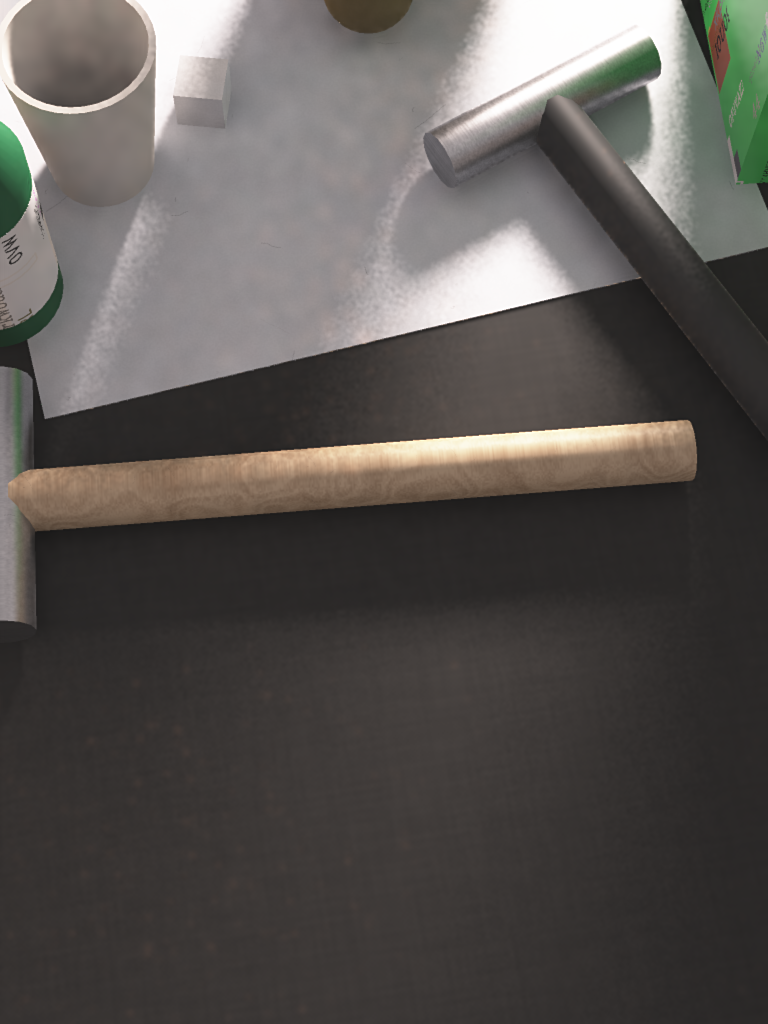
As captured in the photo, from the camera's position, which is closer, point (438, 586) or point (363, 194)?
point (438, 586)

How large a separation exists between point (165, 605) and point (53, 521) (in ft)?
0.183

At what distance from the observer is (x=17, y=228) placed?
0.696 meters

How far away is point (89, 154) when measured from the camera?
2.432 ft

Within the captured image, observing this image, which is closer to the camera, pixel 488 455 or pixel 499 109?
pixel 488 455

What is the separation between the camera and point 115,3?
28.92 inches

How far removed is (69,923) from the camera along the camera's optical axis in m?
0.670

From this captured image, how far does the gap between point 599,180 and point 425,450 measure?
14.9 centimetres

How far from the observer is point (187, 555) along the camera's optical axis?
727mm

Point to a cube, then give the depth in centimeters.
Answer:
(202, 91), 78.7 centimeters

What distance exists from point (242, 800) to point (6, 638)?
0.115 meters

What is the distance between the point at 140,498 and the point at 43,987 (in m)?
0.191

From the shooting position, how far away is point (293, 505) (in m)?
0.719

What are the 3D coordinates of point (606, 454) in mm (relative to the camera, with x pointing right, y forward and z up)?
(90, 720, 23)

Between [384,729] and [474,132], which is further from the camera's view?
[474,132]

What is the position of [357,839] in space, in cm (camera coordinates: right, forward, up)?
(-1.0, 68.4, -12.5)

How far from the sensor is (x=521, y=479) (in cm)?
72.0

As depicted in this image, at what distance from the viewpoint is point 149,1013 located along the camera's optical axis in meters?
0.658
